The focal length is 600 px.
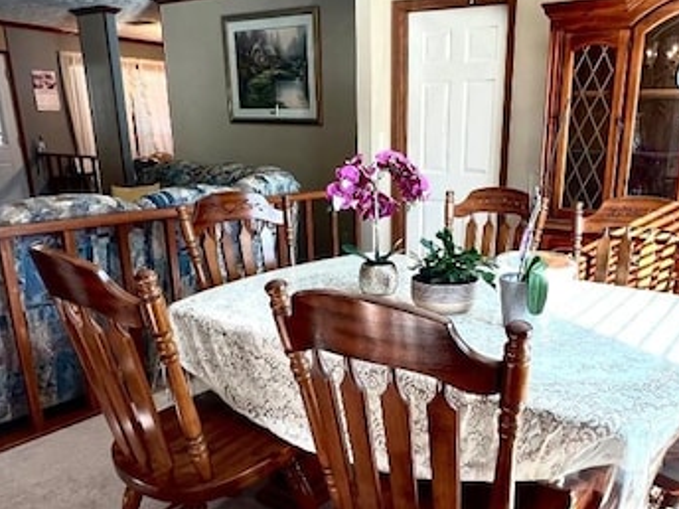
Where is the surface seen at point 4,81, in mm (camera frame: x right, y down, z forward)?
(-4069, -2062, 8103)

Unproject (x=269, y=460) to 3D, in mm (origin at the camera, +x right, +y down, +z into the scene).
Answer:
(-180, 542, 1543)

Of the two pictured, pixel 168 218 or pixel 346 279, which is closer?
pixel 346 279

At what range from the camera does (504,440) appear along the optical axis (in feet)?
2.95

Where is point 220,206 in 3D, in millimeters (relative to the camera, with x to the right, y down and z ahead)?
(-418, -161, 2239)

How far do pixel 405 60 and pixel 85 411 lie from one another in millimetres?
2822

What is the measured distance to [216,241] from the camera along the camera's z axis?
2.26m

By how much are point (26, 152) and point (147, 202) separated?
6.12 m

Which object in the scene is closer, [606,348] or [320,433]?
[320,433]

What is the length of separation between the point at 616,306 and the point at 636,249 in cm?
71

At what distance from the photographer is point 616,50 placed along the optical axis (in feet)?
9.49

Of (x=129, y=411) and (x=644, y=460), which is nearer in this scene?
(x=644, y=460)

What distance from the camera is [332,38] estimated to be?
5.10 metres

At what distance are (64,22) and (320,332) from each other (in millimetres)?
8259

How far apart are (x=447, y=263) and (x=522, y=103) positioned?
2.34 meters

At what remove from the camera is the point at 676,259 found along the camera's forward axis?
261 centimetres

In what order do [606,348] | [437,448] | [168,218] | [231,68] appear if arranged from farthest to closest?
[231,68] → [168,218] → [606,348] → [437,448]

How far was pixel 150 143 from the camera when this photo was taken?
32.8ft

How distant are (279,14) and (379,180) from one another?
412cm

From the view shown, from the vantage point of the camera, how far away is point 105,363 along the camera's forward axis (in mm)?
1391

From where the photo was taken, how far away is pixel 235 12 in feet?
18.6

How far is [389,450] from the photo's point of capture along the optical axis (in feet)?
3.30

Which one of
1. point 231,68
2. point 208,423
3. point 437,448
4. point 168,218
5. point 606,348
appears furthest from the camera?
point 231,68
